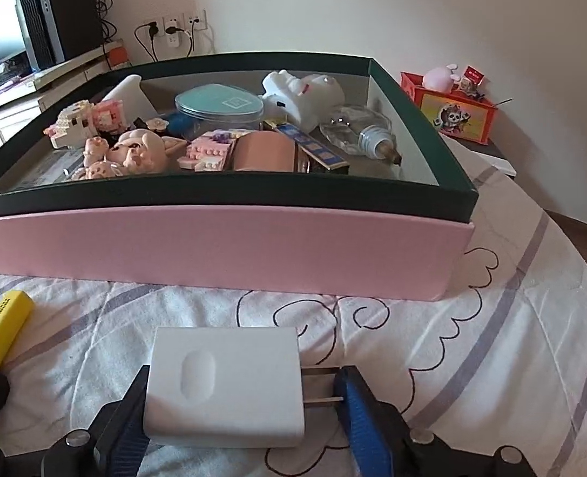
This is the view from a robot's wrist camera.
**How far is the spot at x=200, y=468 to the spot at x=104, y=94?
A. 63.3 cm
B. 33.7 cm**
B

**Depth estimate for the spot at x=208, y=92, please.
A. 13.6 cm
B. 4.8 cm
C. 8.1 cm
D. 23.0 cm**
D

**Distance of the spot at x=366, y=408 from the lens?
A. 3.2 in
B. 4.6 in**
A

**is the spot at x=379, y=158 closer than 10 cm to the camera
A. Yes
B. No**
B

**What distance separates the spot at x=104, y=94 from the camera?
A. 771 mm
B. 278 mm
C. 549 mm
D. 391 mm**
B

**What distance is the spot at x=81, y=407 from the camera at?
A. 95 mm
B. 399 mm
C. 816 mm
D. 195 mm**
A

